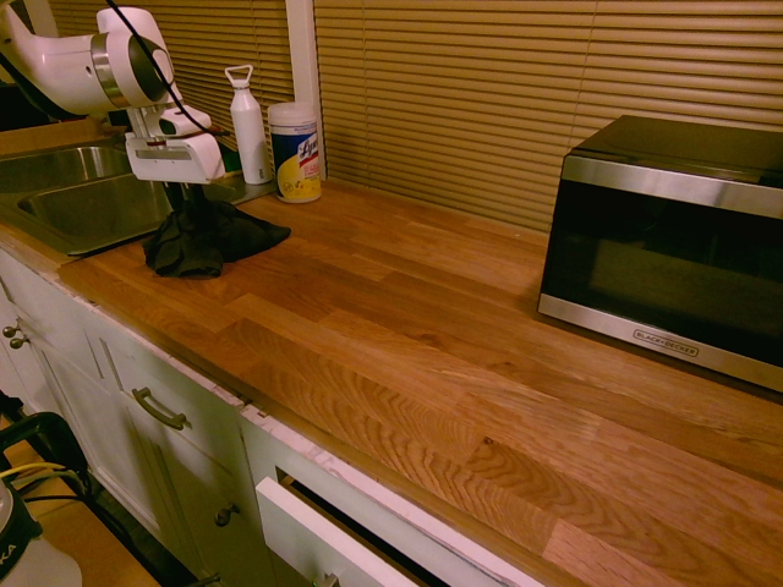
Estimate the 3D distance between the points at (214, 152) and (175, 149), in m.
0.066
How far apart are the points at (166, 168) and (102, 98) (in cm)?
16.5
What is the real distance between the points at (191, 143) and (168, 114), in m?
0.060
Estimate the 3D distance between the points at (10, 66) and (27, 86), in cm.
3.3
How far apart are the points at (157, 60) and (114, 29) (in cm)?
5.9
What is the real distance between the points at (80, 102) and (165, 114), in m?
0.119
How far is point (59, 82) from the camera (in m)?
0.623
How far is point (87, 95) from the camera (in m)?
0.640
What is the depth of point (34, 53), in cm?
59.9
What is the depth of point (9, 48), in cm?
55.6
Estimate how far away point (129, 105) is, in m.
0.671
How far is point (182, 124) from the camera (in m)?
0.725
